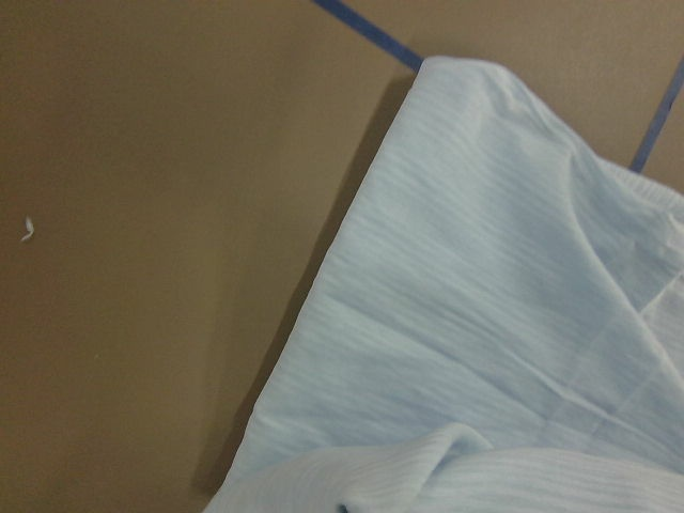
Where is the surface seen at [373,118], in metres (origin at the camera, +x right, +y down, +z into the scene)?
(0.019, -0.088, 0.311)

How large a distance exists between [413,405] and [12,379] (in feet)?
0.764

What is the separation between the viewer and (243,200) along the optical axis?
298 mm

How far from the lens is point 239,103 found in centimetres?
29.6

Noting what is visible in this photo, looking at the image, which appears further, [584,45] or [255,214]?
[584,45]

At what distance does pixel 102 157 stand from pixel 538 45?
28.4cm

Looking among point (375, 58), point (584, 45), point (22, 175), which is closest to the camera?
point (22, 175)

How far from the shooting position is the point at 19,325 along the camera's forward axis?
27.7cm

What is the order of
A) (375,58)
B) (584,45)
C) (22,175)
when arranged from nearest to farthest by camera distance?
(22,175), (375,58), (584,45)

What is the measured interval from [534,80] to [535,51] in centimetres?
1.9

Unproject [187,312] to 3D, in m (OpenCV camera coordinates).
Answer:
(-0.091, 0.031, 0.294)

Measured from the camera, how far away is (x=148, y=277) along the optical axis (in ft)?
0.948

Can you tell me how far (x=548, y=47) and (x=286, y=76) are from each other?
17.7cm

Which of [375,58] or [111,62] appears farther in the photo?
[375,58]

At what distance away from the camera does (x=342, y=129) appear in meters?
0.308

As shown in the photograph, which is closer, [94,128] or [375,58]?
[94,128]

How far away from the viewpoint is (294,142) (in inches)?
11.92

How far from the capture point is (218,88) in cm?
29.3

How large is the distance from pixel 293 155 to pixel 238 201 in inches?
1.71

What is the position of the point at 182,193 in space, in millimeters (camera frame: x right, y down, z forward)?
(-94, -38, 291)

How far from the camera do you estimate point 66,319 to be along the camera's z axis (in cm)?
28.2

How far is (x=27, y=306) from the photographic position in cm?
27.8

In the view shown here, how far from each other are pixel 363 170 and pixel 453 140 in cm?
5.7
